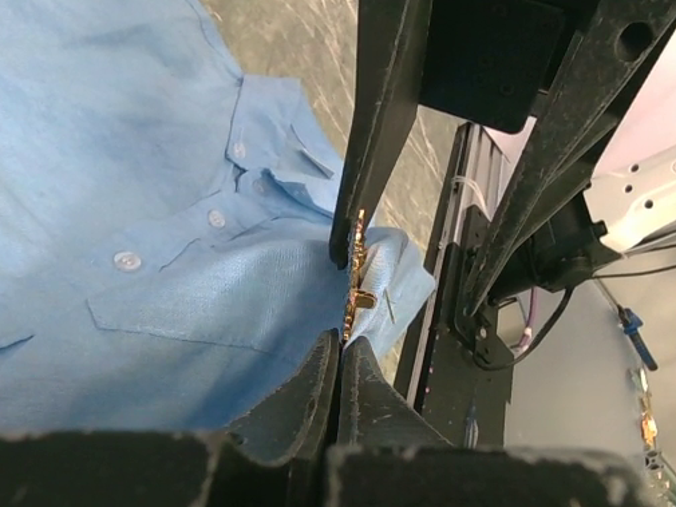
viewer distance to the spot at <172, 178> ... 12 inches
the spot at <143, 174> compared to the spot at <651, 451>, nearer ... the spot at <143, 174>
distance camera to the spot at <387, 419> ... 3 inches
